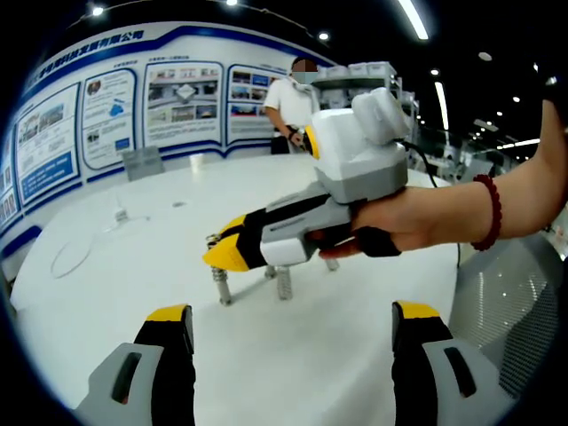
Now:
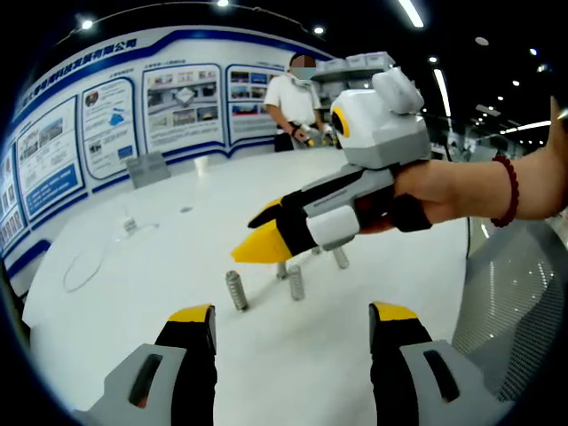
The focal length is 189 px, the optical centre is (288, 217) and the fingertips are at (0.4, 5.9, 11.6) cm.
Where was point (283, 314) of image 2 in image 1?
[269, 312]
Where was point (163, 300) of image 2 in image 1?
[149, 292]
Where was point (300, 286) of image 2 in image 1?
[288, 285]
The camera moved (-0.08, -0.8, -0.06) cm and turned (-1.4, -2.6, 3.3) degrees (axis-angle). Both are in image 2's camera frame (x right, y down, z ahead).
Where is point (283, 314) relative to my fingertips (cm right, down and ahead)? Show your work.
In image 1: (269, 312)
Lens distortion: small
Without the rotation = (269, 312) rotated by (1.4, 2.6, -3.3) degrees = (283, 307)
Shift in y = 307 − 314 = -7 px, too small to triangulate
Depth by eye ≈ 19.3 cm
Right of the camera ≈ -0.6 cm
Down from the camera ≈ 11.0 cm
From the fingertips = (right, down, depth) − fingertips = (-0.6, 11.0, 19.3) − (0.4, 5.9, 11.6) = (-1.0, 5.1, 7.7) cm
Is that point where the fingertips would close? no
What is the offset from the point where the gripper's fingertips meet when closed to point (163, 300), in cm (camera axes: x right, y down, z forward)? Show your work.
In image 1: (149, 292)
Lens distortion: too large to triangulate
Depth by eye ≈ 20.0 cm
Right of the camera ≈ -17.3 cm
Down from the camera ≈ 11.5 cm
From the fingertips = (right, down, depth) − fingertips = (-17.3, 11.5, 20.0) − (0.4, 5.9, 11.6) = (-17.7, 5.6, 8.4) cm
Is that point where the fingertips would close? no
